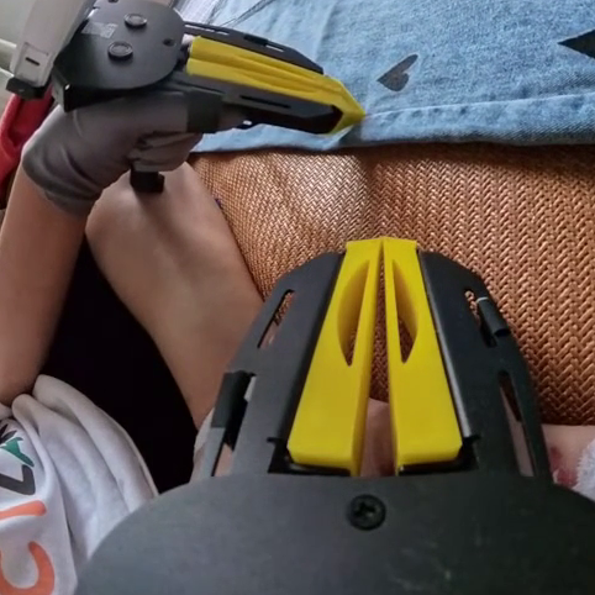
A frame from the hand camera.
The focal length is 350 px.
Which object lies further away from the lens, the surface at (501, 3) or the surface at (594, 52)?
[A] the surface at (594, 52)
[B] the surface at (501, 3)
B
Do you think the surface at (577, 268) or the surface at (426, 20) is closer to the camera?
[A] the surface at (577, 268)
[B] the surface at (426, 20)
A
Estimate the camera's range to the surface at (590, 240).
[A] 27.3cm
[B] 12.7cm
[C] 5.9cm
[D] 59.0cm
B
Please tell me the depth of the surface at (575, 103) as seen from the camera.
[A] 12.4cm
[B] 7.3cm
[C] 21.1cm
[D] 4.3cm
A
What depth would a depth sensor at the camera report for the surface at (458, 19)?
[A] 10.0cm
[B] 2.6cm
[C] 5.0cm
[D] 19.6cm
D
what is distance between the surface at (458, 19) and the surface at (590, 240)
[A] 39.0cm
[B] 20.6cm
B
